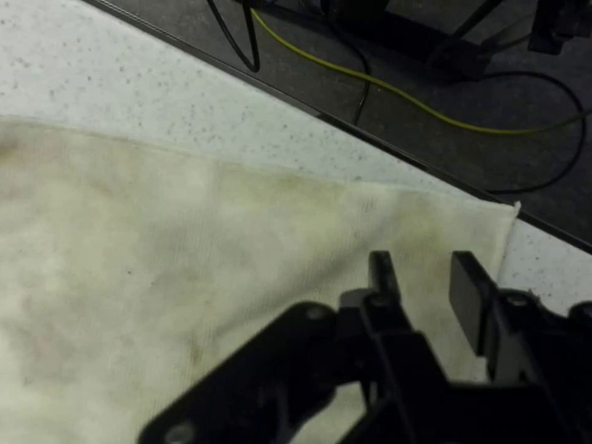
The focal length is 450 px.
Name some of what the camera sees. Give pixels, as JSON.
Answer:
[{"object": "yellow cable", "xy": [422, 105]}]

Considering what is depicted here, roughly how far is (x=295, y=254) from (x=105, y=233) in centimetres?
10.2

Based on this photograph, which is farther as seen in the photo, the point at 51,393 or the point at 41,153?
the point at 51,393

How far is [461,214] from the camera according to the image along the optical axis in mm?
237

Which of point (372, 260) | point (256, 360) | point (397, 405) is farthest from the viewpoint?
point (372, 260)

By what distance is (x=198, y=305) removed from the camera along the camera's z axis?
257 millimetres

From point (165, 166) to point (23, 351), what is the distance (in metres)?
0.135

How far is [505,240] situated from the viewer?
0.238 metres

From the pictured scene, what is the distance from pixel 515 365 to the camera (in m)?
0.105

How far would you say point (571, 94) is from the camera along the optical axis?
1000mm

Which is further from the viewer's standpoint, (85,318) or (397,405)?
(85,318)

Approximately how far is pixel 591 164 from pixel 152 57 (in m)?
1.107

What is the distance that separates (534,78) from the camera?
3.284ft

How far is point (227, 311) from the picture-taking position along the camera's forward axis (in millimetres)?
257

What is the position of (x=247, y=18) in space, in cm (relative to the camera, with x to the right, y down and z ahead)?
(-10.6, -45.7, 102.8)

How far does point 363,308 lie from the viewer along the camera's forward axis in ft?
0.407

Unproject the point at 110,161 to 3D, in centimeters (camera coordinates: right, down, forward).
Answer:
(-9.6, -3.1, 24.5)

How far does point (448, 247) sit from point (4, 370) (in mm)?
259
